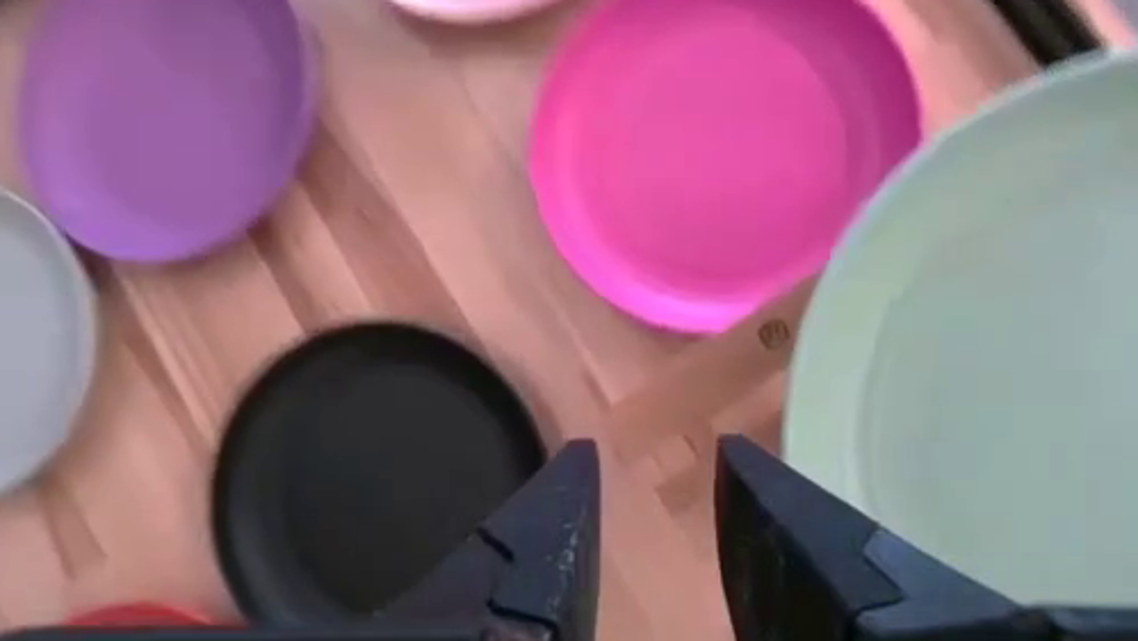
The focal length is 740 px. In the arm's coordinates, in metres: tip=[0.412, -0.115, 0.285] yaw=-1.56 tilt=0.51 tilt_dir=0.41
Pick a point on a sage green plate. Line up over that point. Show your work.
Sage green plate: pixel (1047, 388)
Where the gripper would land: (725, 437)
Gap right in the picture ≈ 0.087 m
Gap up in the picture ≈ 0.016 m
Picture right, in the arm's axes = (cos(yaw), sin(yaw)) = (cos(-1.56), sin(-1.56)) = (0.011, -1.000)
Picture up, in the arm's axes = (-sin(yaw), cos(yaw)) = (1.000, 0.011)
Move = gap right * picture right + gap up * picture up = 0.087 * (0.011, -1.000) + 0.016 * (1.000, 0.011) = (0.017, -0.087) m
Goal = tip + move = (0.412, -0.115) + (0.017, -0.087) = (0.429, -0.202) m
Length of the move = sqrt(0.017^2 + (-0.087)^2) = 0.089 m
Lined up before the move (within 0.02 m)? 0.089 >= 0.02, so no
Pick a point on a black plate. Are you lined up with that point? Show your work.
Black plate: pixel (379, 448)
Where the gripper would land: (725, 437)
Gap right in the picture ≈ -0.190 m
Gap up in the picture ≈ -0.007 m
Picture right, in the arm's axes = (cos(yaw), sin(yaw)) = (cos(-1.56), sin(-1.56)) = (0.011, -1.000)
Picture up, in the arm's axes = (-sin(yaw), cos(yaw)) = (1.000, 0.011)
Move = gap right * picture right + gap up * picture up = -0.190 * (0.011, -1.000) + (-0.007) * (1.000, 0.011) = (-0.009, 0.190) m
Goal = tip + move = (0.412, -0.115) + (-0.009, 0.190) = (0.403, 0.075) m
Length of the move = sqrt((-0.009)^2 + 0.190^2) = 0.190 m
Lined up (within 0.02 m)? 0.190 >= 0.02, so no
